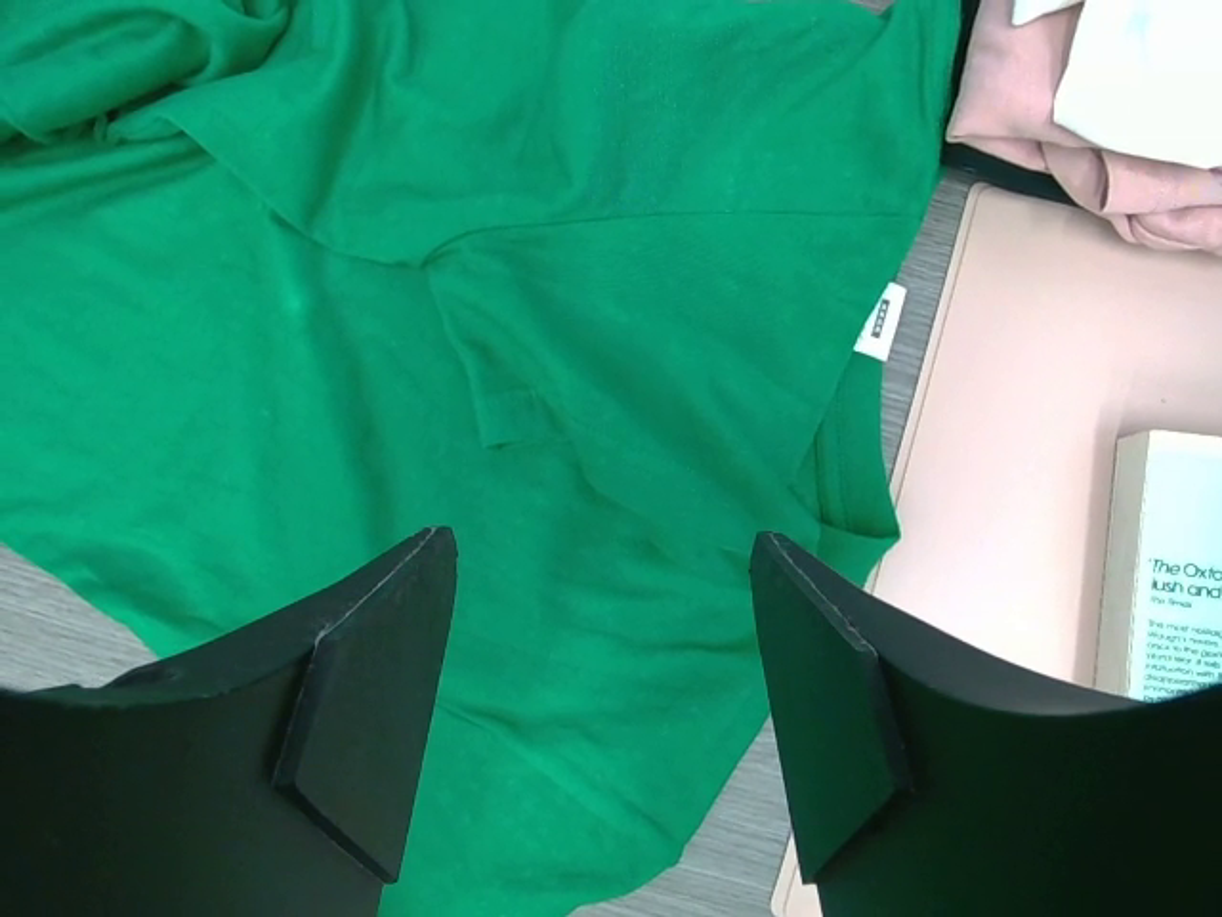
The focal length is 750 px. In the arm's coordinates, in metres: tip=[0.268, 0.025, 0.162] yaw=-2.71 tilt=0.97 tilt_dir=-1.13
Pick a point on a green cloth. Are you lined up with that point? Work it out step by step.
Green cloth: at (524, 276)
Spot straight below the gripper: (605, 541)
Offset right in the picture ~ -0.032 m
Offset up in the picture ~ 0.102 m
Picture right, in the arm's axes = (cos(yaw), sin(yaw)) = (cos(-2.71), sin(-2.71)) = (-0.908, -0.418)
Picture up, in the arm's axes = (-sin(yaw), cos(yaw)) = (0.418, -0.908)
Move = offset right * picture right + offset up * picture up = -0.032 * (-0.908, -0.418) + 0.102 * (0.418, -0.908) = (0.072, -0.079) m
Target = tip + move = (0.268, 0.025) + (0.072, -0.079) = (0.340, -0.054) m
Distance to move = sqrt(0.072**2 + (-0.079)**2) = 0.107 m
Lined up (within 0.02 m)? 0.107 >= 0.02, so no
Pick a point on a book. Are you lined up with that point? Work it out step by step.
Book: at (1159, 619)
Spot straight below the gripper: (605, 541)
Offset right in the picture ~ 0.197 m
Offset up in the picture ~ -0.026 m
Picture right, in the arm's axes = (cos(yaw), sin(yaw)) = (cos(-2.71), sin(-2.71)) = (-0.908, -0.418)
Picture up, in the arm's axes = (-sin(yaw), cos(yaw)) = (0.418, -0.908)
Move = offset right * picture right + offset up * picture up = 0.197 * (-0.908, -0.418) + (-0.026) * (0.418, -0.908) = (-0.190, -0.059) m
Target = tip + move = (0.268, 0.025) + (-0.190, -0.059) = (0.078, -0.034) m
Distance to move = sqrt((-0.190)**2 + (-0.059)**2) = 0.199 m
Lined up (within 0.02 m)? 0.199 >= 0.02, so no
